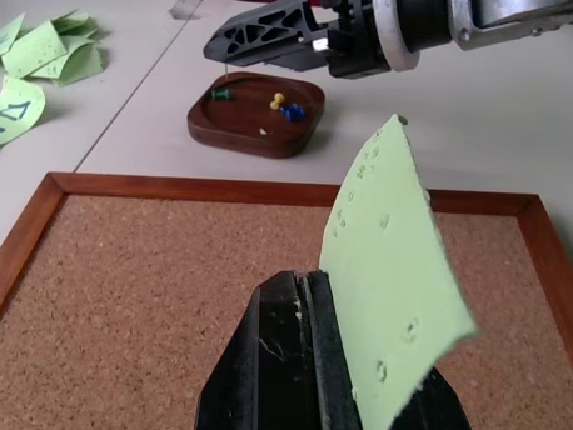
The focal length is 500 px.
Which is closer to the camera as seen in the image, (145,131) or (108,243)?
(108,243)

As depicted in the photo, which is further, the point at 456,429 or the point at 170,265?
the point at 170,265

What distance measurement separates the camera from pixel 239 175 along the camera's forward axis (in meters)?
0.317

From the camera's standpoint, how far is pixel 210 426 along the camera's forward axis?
0.195ft

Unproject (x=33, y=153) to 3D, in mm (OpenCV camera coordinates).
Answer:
(-184, -45, 352)

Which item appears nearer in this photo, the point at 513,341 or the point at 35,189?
the point at 513,341

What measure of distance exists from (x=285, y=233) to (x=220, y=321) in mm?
67

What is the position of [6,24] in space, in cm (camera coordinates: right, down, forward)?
(-30.3, -20.7, 53.1)

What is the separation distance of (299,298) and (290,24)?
230 mm

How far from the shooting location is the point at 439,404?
0.063 meters

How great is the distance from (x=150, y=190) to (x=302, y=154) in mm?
107

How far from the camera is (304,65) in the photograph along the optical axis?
0.302 metres

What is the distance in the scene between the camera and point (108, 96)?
41.6 cm

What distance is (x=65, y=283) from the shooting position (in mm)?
244

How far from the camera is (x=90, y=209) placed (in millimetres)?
287

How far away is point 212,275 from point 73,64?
301 mm

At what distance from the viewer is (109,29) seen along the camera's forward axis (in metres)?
0.523

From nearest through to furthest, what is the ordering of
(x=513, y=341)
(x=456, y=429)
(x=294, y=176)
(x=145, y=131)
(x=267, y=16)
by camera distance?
1. (x=456, y=429)
2. (x=513, y=341)
3. (x=267, y=16)
4. (x=294, y=176)
5. (x=145, y=131)

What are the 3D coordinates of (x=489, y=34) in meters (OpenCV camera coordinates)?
(0.098, -0.087, 0.248)

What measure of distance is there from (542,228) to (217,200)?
0.608ft

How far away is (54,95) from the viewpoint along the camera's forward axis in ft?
1.373

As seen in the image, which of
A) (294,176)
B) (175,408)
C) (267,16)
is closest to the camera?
(175,408)

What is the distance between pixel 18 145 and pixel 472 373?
33.7 cm
